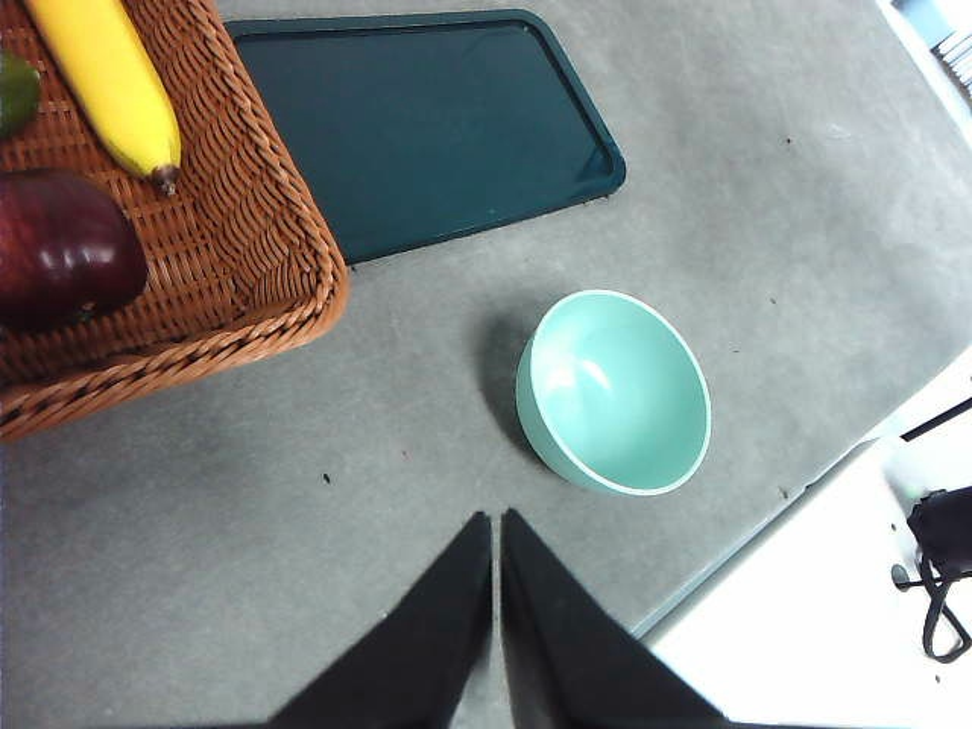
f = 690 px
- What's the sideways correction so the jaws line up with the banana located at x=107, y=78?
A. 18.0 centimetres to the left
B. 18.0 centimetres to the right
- A. 18.0 centimetres to the left
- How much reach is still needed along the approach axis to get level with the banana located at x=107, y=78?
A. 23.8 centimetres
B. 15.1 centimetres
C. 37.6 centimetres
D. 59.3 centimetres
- A. 23.8 centimetres
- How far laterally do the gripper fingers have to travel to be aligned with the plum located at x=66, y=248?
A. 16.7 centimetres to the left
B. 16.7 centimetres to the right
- A. 16.7 centimetres to the left
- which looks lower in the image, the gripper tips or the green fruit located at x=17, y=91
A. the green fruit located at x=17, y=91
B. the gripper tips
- B. the gripper tips
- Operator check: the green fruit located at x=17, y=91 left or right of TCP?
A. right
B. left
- B. left
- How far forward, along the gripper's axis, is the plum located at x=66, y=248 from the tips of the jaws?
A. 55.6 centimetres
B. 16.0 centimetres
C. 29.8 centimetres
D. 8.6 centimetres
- B. 16.0 centimetres
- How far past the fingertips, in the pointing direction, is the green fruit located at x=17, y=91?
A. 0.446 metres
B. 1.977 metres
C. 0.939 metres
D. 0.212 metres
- D. 0.212 metres
